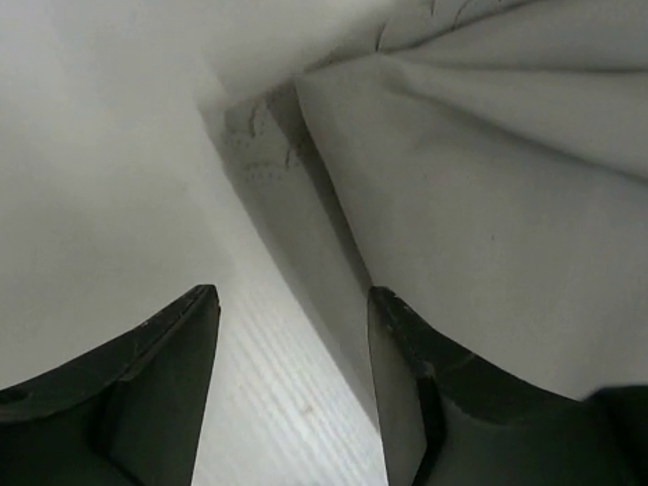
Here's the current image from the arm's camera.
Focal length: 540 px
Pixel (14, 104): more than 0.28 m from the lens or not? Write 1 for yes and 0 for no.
0
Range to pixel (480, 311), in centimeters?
That's 23.5 cm.
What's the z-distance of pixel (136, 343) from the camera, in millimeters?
Pixel (136, 343) sits about 101 mm away.
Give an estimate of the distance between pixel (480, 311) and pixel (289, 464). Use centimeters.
Somewhere around 10.3 cm.
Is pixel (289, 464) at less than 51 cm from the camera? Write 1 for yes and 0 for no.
1
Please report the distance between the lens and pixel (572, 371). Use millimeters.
It's about 258 mm away.
